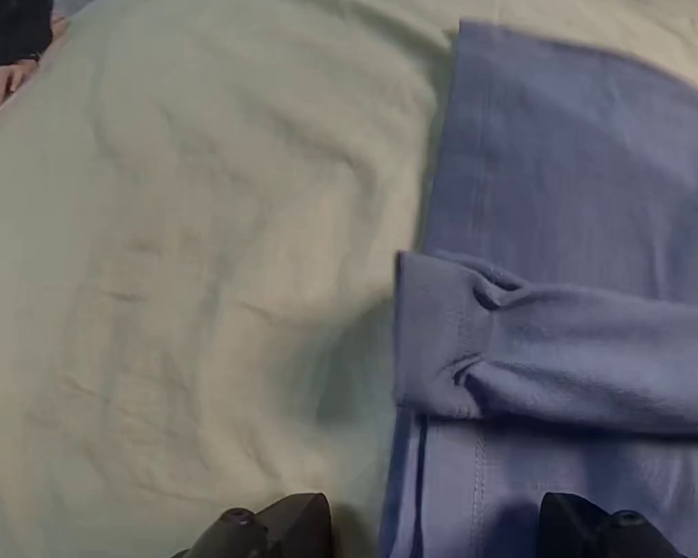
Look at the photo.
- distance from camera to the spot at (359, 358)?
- ~11.6 cm
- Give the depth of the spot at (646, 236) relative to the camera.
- ~15.6 cm
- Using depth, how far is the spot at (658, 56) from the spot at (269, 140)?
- ~30.2 cm
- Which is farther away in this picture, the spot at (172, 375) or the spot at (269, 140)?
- The spot at (269, 140)
